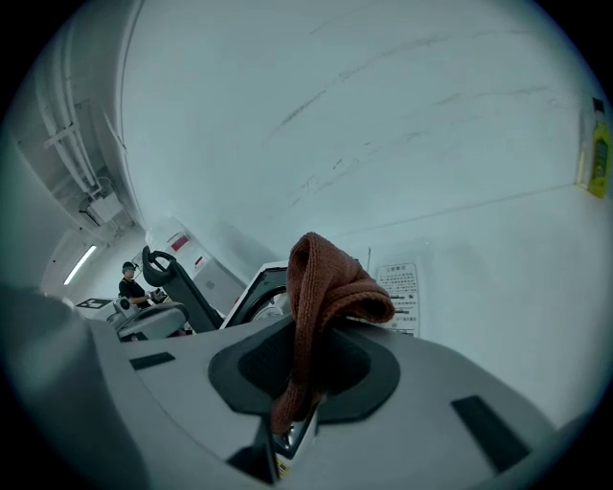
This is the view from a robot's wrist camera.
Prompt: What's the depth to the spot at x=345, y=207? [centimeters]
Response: About 33.5 cm.

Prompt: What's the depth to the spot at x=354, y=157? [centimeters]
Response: About 24.9 cm.

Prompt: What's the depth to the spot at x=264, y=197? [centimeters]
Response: About 41.2 cm.

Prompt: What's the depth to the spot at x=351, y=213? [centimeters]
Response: About 33.9 cm.

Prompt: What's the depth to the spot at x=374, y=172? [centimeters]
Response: About 25.5 cm.

